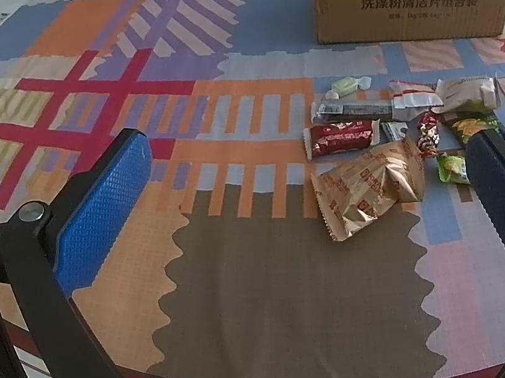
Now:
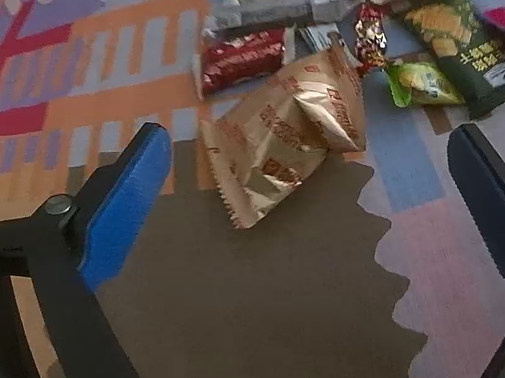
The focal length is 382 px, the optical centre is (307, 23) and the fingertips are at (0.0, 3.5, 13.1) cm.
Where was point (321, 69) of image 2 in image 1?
[398, 152]
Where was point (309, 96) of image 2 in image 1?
[393, 166]
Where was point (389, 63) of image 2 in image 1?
[439, 154]
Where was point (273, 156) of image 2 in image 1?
[365, 199]
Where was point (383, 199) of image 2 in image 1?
[424, 236]
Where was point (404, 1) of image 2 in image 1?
[453, 114]
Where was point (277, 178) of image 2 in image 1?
[364, 213]
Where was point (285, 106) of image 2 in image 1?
[378, 170]
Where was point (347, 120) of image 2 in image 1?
[412, 184]
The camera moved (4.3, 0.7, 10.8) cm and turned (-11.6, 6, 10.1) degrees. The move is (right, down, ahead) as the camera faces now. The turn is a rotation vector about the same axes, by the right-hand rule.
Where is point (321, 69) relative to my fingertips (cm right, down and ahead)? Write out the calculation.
Match in image 1: (398, 152)
Lens distortion: too large to triangulate
Depth ≈ 17.5 cm
Right of the camera = (x - centre x) · depth / focal length = (321 - 307) · 17.5 / 382 = 0.6 cm
Down from the camera = (y - centre y) · depth / focal length = (69 - 23) · 17.5 / 382 = 2.1 cm
Offset = (right, down, depth) - fingertips = (0.6, 2.1, 17.5) - (0.0, 3.5, 13.1) = (0.6, -1.4, 4.4) cm
Between the fingers? no
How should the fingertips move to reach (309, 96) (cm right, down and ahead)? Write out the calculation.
Match in image 1: (393, 166)
Lens distortion: too large to triangulate
Depth ≈ 15.4 cm
Right of the camera = (x - centre x) · depth / focal length = (309 - 307) · 15.4 / 382 = 0.1 cm
Down from the camera = (y - centre y) · depth / focal length = (96 - 23) · 15.4 / 382 = 2.9 cm
Offset = (right, down, depth) - fingertips = (0.1, 2.9, 15.4) - (0.0, 3.5, 13.1) = (0.1, -0.6, 2.3) cm
Between the fingers? no
